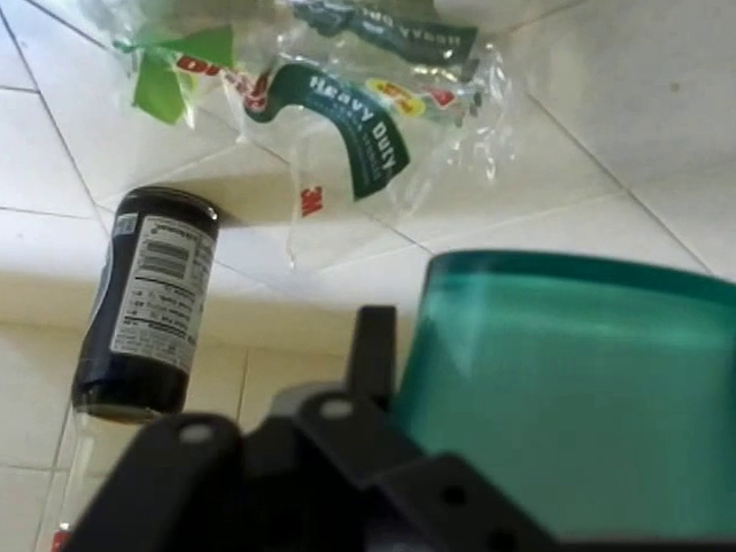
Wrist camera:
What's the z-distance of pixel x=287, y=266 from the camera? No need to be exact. 0.44 metres
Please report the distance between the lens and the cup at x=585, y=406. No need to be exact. 0.13 metres
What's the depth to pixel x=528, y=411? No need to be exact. 0.13 metres
